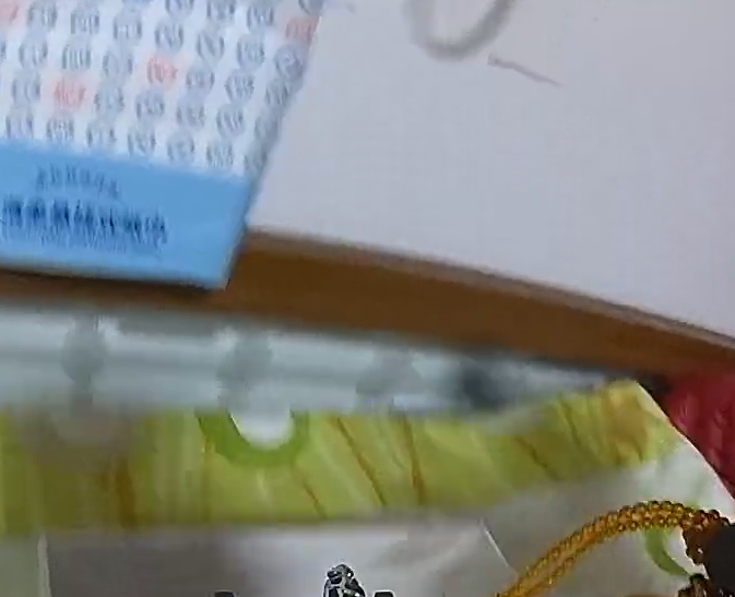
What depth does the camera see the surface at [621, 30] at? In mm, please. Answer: Roughly 389mm.
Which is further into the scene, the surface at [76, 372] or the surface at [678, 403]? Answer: The surface at [678, 403].
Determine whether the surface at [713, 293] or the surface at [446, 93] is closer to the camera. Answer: The surface at [446, 93].
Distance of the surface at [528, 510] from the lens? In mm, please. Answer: Roughly 367mm.
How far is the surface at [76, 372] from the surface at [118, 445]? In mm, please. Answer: Roughly 95mm.
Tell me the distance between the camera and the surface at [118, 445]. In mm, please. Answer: Roughly 294mm.
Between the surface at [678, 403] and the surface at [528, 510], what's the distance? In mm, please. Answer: Roughly 189mm.
